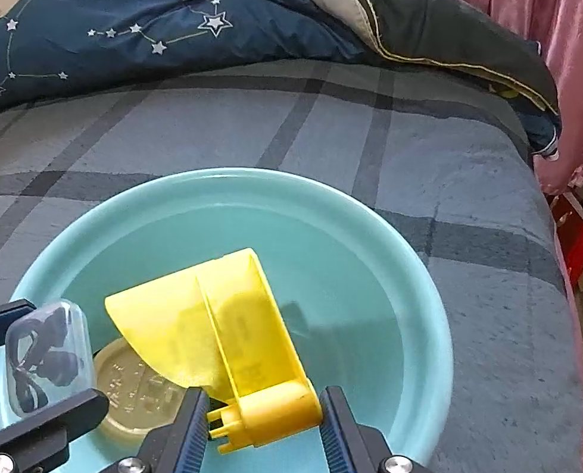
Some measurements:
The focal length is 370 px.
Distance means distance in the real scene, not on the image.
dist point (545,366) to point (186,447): 0.300 meters
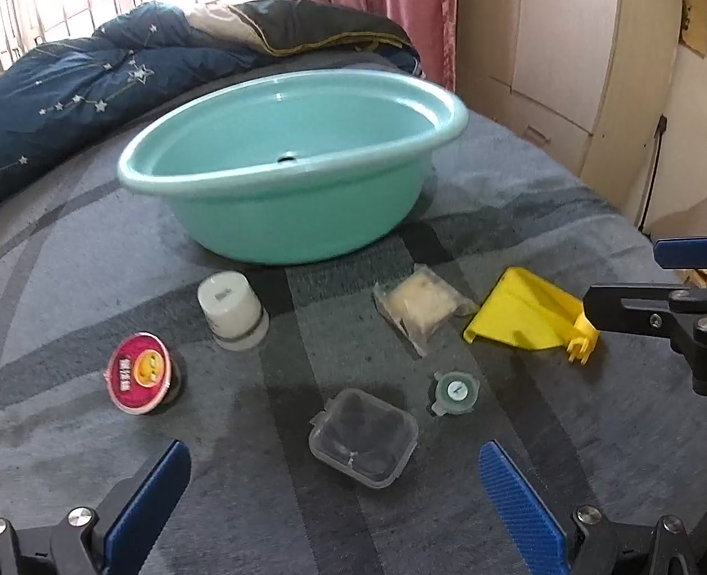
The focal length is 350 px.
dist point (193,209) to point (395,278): 0.134 meters
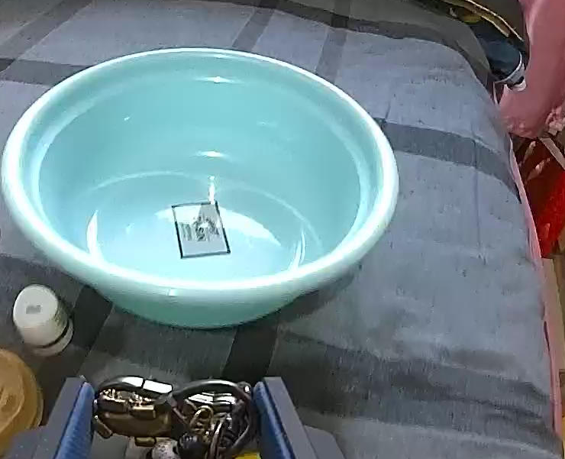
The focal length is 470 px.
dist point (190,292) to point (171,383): 0.088 meters
